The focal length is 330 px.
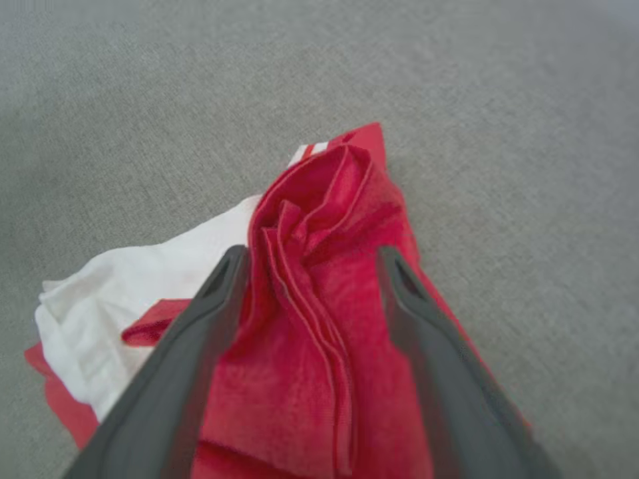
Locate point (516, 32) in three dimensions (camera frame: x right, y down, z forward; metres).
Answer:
(0.129, -0.135, 0.209)

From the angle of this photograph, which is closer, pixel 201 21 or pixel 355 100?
pixel 355 100

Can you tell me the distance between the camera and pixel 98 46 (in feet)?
0.736

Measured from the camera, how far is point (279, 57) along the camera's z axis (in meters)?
0.206

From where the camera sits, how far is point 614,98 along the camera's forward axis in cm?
18.6

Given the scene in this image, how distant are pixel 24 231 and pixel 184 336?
185 mm

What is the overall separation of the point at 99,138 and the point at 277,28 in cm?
13.7

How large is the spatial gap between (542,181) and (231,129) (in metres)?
0.168

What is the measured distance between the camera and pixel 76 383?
4.81 inches

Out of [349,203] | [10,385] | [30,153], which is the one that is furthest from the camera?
[30,153]

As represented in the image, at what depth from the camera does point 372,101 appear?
18.8cm

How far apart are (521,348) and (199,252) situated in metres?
0.142

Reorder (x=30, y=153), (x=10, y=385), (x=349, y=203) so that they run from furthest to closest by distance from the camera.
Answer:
(x=30, y=153) → (x=10, y=385) → (x=349, y=203)

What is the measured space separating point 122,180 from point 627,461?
26.7cm

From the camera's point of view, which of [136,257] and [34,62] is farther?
[34,62]

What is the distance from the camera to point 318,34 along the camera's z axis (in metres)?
0.212

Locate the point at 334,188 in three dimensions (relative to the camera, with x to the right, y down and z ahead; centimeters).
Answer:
(0.6, -2.0, 12.4)

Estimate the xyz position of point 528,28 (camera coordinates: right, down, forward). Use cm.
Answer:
(13.8, -14.0, 21.2)

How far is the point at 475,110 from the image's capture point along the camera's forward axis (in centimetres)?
18.2

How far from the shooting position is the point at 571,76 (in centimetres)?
19.3

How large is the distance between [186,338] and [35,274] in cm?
16.5

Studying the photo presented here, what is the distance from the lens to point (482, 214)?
15.8 centimetres
